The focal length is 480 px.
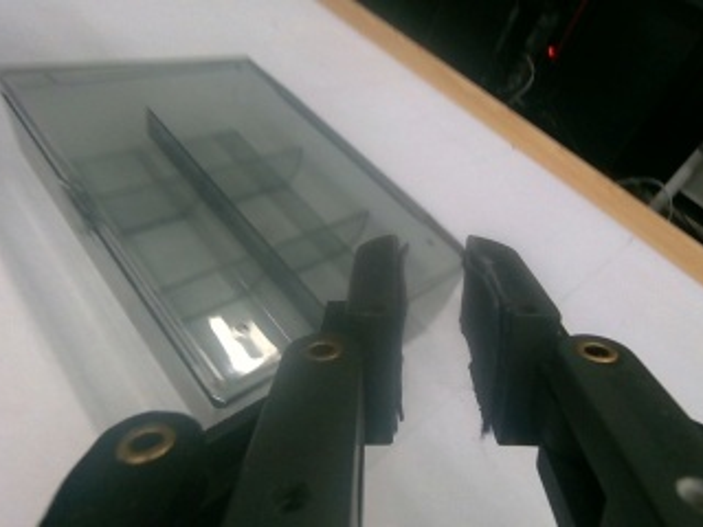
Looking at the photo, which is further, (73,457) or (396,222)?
(396,222)

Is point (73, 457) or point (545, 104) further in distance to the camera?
point (545, 104)

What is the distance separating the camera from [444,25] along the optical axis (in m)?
1.392

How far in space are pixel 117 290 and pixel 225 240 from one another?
0.056 m

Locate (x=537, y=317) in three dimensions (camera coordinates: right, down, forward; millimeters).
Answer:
(29, 8, 72)

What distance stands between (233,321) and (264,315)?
13mm

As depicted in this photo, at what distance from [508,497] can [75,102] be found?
0.262 meters

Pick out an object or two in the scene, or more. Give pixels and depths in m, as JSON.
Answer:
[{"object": "box", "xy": [183, 187], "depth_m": 0.260}]

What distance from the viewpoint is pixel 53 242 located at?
22.5cm

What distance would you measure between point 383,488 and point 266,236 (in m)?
0.137

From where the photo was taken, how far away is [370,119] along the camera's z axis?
365 millimetres

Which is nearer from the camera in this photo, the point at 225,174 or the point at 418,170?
the point at 225,174

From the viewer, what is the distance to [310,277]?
0.239m

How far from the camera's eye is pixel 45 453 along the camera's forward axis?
0.543 ft

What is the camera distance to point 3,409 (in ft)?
0.566

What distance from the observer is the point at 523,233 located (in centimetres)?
30.9

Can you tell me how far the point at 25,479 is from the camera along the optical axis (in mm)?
159

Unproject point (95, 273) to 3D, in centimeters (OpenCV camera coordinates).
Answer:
(-11.1, 0.4, 21.8)
